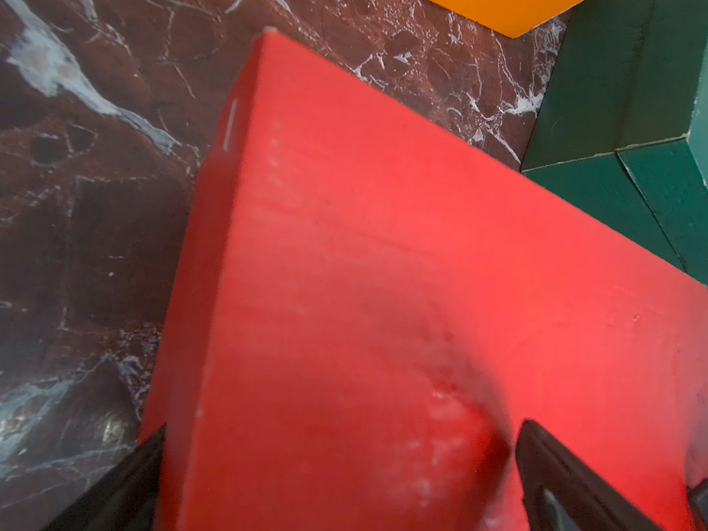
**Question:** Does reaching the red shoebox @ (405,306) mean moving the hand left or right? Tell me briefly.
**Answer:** Confirmed: right.

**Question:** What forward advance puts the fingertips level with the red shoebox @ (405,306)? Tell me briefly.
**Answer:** I'd say 9 millimeters.

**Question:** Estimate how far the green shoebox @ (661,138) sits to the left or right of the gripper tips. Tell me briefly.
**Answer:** From here, 212 millimeters right.

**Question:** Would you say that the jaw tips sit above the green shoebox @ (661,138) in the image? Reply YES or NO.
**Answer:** NO.

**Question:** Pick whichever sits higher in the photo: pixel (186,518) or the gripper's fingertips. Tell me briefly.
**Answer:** The gripper's fingertips are higher in the photo.

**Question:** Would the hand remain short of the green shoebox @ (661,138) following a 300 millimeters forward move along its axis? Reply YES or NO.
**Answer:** NO

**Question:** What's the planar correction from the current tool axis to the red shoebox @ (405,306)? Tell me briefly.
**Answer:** Move the gripper 14 millimeters right and 35 millimeters up.

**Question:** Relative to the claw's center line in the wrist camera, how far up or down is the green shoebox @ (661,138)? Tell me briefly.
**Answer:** A correction of 46 millimeters up.

